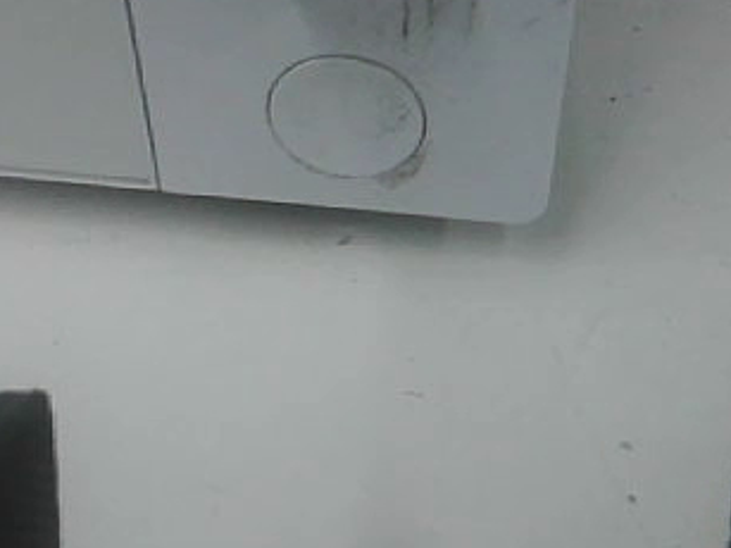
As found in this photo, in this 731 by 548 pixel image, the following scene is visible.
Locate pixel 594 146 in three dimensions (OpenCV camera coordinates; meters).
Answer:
(0.064, -0.036, 0.329)

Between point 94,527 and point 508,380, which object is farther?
point 508,380

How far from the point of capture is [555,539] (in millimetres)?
244

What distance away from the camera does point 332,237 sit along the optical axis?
0.994ft

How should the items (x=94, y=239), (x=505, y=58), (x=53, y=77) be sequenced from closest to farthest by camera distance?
(x=505, y=58), (x=53, y=77), (x=94, y=239)

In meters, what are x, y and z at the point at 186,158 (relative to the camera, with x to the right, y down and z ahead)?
(-0.042, -0.027, 0.279)

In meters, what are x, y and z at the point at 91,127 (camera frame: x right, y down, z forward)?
(-0.064, -0.034, 0.277)

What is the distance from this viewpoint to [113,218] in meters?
0.31

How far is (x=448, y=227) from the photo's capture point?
0.31m

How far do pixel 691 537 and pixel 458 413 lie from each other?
54 millimetres

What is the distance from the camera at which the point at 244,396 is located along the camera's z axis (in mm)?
269

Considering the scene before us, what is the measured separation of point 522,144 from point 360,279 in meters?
0.06

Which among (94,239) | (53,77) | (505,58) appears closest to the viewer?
(505,58)

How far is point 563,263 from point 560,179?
0.03m

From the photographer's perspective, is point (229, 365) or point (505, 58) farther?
point (229, 365)

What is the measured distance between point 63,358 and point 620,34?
7.81 inches

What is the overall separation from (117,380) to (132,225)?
1.97 inches

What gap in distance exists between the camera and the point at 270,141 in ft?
0.89

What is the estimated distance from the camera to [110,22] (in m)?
0.25

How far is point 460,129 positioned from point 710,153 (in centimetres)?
10.0

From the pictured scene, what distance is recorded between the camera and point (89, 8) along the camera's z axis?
252 mm

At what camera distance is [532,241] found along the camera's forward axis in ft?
0.99
